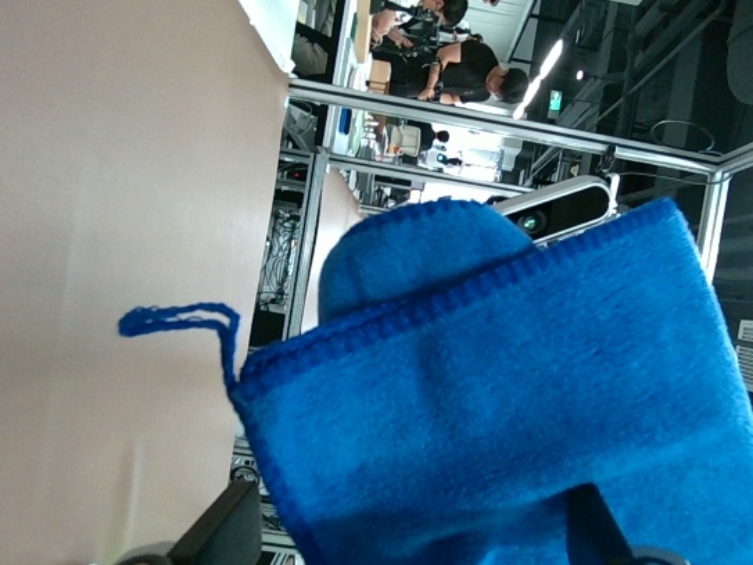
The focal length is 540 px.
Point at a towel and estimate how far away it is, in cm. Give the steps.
Pixel: (481, 375)
Opposite edges: (261, 471), (736, 362)
Size in pixels = √((736 − 261)² + (471 − 362)²) = 487 px
True size ≈ 12.7 cm
Depth = focal length × true size / size in pixels = 540 × 12.7 / 487 = 14.1 cm
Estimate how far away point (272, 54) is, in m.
1.233
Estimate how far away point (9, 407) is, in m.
0.565
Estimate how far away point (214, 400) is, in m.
1.207
